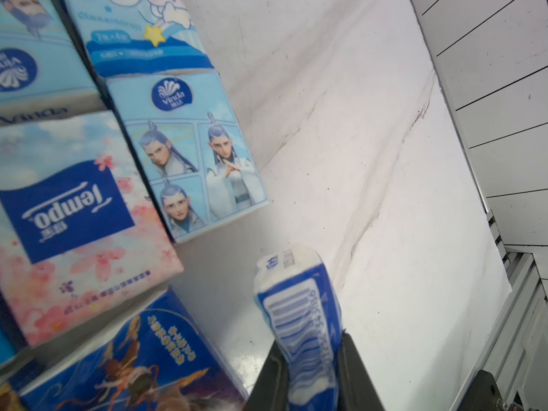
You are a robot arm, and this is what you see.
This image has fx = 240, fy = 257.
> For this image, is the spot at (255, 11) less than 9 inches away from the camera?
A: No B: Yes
B: Yes
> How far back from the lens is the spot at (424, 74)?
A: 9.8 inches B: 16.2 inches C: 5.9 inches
A: 9.8 inches
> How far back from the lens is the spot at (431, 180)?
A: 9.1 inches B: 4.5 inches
A: 9.1 inches
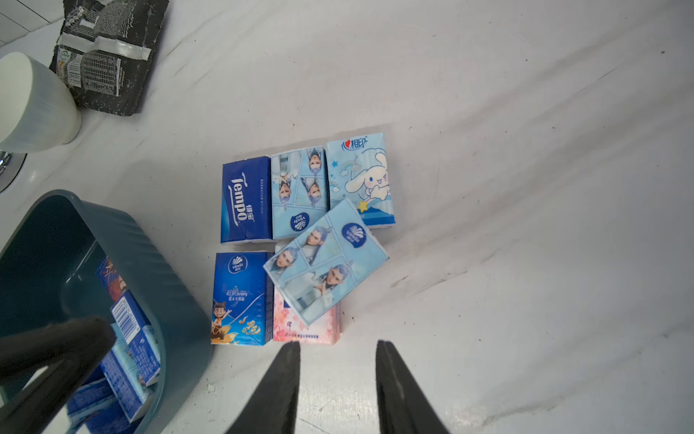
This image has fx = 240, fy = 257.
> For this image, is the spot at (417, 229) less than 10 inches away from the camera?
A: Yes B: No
A: Yes
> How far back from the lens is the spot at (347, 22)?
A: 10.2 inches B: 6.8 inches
A: 10.2 inches
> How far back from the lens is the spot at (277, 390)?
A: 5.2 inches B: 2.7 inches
B: 2.7 inches
